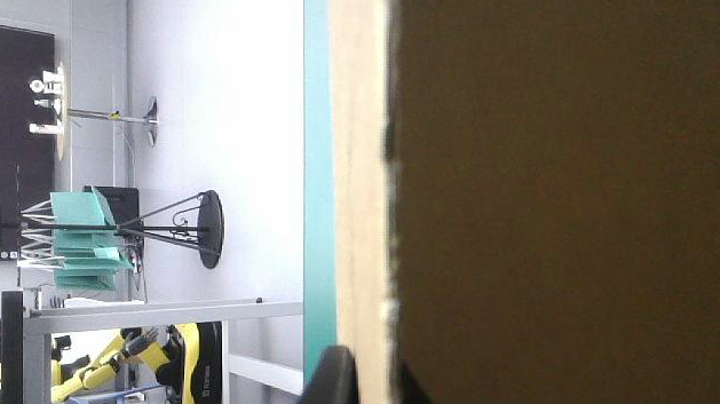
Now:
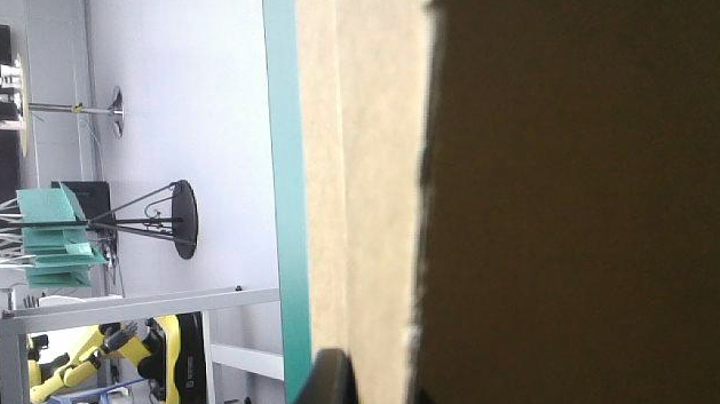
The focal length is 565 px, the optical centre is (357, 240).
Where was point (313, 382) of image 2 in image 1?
on the gripper
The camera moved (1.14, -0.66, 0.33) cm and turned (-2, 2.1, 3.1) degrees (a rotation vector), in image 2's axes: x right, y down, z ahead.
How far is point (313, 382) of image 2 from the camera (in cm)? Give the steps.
In image 1: it moves with the camera, so can't triangulate
Depth ≈ 9.9 cm
